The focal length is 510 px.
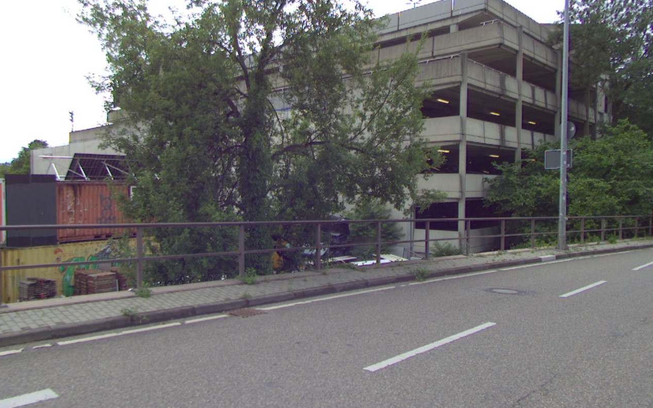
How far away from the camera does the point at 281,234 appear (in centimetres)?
1374

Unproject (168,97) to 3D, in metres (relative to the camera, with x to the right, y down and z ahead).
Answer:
(-3.43, -2.23, 10.63)

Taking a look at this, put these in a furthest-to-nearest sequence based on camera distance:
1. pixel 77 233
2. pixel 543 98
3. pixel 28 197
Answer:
pixel 543 98 → pixel 77 233 → pixel 28 197

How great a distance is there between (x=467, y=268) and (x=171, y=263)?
6984 millimetres

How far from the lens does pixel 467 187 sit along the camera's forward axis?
2686cm

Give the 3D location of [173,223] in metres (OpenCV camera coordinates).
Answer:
(-2.44, 0.30, 7.81)

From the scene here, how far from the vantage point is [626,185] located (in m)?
26.5

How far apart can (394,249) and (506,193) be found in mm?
6433

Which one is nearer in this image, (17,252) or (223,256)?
(223,256)

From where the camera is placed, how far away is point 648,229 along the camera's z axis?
91.0 ft

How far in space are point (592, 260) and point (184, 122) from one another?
483 inches

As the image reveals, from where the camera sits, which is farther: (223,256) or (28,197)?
(28,197)

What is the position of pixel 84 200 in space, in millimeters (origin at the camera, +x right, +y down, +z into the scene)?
(-11069, -174, 21946)

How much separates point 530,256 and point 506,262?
1.55 metres

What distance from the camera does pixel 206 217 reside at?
9.72 m

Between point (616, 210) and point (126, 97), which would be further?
point (616, 210)

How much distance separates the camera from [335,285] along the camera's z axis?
928 cm

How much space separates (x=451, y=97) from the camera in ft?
109

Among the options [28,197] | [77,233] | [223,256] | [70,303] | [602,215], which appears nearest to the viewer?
[223,256]

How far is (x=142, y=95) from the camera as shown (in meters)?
10.2

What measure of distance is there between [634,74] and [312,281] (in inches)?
1266

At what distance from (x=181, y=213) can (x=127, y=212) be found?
139cm

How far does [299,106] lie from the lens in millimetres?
12253
